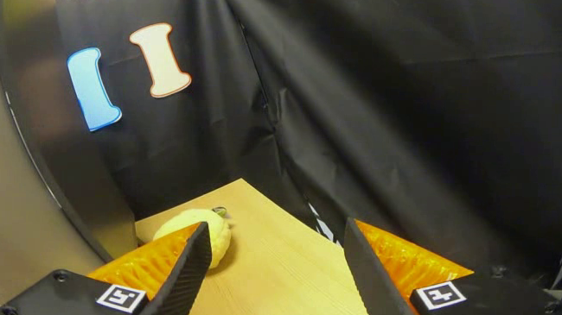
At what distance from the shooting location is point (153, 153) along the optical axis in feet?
2.77

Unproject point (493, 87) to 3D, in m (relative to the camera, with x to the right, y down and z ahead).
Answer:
(0.421, -0.133, 0.409)

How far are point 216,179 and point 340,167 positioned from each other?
1.482ft

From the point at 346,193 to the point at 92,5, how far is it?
110.7 cm

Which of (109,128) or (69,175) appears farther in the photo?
(109,128)

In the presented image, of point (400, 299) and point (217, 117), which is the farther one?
point (217, 117)

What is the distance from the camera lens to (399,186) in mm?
664

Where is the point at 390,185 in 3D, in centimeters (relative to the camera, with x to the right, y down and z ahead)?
(28.2, 9.2, 67.8)

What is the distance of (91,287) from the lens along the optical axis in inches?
2.77

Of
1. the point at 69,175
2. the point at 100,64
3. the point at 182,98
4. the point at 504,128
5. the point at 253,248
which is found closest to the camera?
the point at 69,175

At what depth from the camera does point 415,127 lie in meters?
0.59

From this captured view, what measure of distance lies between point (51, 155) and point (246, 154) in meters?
0.78

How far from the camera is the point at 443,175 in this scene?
0.58 m

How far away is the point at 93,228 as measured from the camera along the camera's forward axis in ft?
1.01

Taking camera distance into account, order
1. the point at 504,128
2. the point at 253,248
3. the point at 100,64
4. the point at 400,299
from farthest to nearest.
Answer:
the point at 100,64 → the point at 253,248 → the point at 504,128 → the point at 400,299

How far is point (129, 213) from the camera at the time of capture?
549 mm

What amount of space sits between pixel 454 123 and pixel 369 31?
30.7 centimetres

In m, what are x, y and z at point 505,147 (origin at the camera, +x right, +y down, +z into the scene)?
(0.468, 0.001, 0.438)

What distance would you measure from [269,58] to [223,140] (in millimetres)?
372

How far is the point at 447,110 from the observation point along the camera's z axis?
0.51 metres

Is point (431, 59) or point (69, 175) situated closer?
point (69, 175)

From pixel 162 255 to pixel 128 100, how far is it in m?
0.83

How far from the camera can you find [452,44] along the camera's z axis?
429 millimetres
